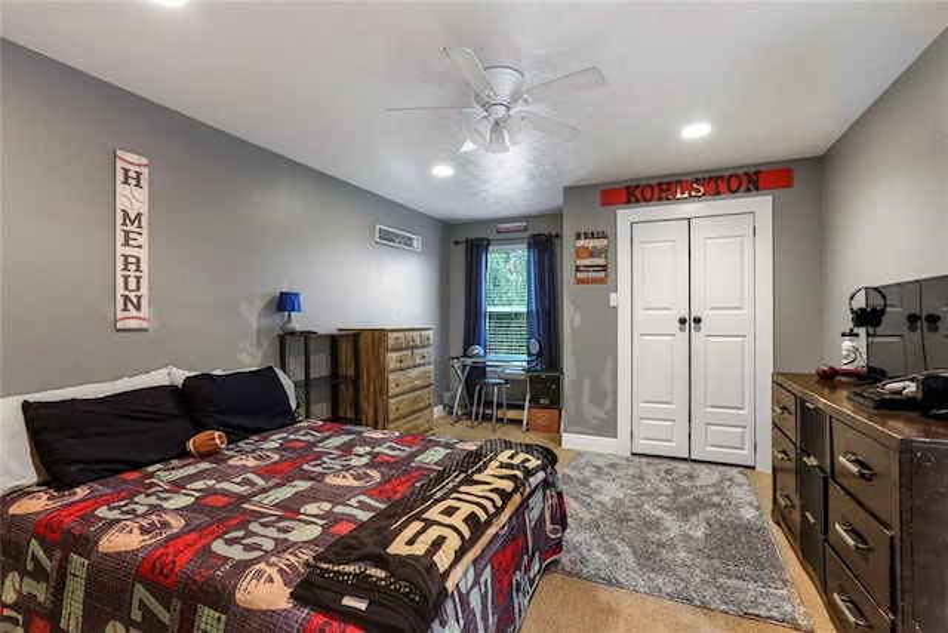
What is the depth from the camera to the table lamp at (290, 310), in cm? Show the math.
Edges: (289, 291), (289, 332)
Actual size parallel to the image plane ≈ 30.4 cm
Size in pixels = 332 − 291 = 41 px
Focal length ≈ 440 px
Depth = focal length × actual size / size in pixels = 440 × 30.4 / 41 = 326.2 cm
